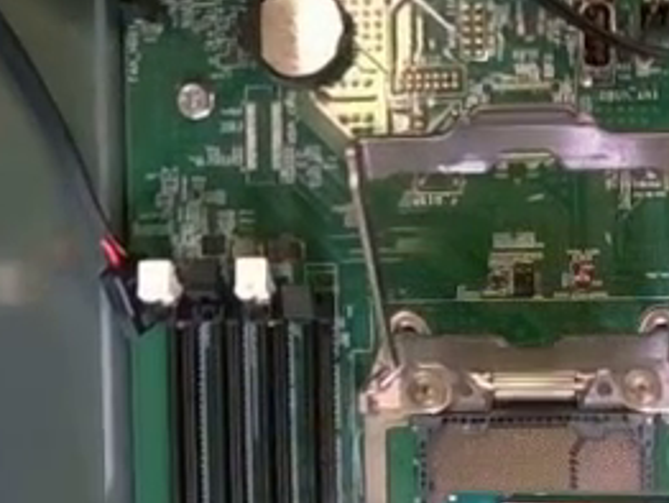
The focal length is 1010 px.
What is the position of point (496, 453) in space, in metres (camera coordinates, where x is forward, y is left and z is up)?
(0.213, -0.035, -0.044)

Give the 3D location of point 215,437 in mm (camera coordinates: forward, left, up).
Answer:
(228, 26, -41)

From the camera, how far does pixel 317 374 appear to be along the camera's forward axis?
0.731 feet

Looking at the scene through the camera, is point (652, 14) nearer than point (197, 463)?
Yes

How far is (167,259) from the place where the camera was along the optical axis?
0.773 feet

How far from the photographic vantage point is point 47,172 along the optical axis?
20.9 centimetres

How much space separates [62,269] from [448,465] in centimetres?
8.9

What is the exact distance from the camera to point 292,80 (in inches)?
8.99

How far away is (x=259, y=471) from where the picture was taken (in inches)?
8.94

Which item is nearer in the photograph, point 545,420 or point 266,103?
point 545,420

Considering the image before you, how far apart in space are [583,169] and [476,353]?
4.7 cm

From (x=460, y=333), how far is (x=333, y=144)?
51 millimetres

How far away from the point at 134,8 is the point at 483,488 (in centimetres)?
12.9

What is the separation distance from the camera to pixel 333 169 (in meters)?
0.228

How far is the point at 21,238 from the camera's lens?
0.654ft

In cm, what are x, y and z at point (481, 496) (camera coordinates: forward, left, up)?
(15.2, -2.3, -3.8)

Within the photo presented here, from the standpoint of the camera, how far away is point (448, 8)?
22.4cm

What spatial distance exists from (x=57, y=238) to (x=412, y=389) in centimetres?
7.7

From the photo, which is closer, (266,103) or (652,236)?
(652,236)

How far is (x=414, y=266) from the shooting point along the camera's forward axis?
0.224m

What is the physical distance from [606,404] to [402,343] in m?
0.046
